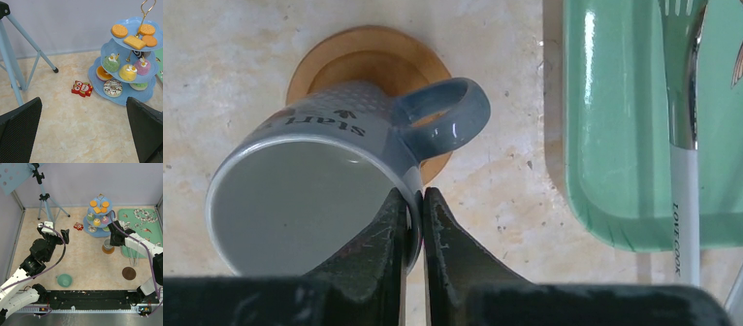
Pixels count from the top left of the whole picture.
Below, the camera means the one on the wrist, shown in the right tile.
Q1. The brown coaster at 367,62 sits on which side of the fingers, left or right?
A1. Left.

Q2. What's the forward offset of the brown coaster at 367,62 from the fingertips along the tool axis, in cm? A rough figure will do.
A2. 8 centimetres.

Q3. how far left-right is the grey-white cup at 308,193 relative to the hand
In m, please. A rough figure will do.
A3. Left by 0.04 metres.

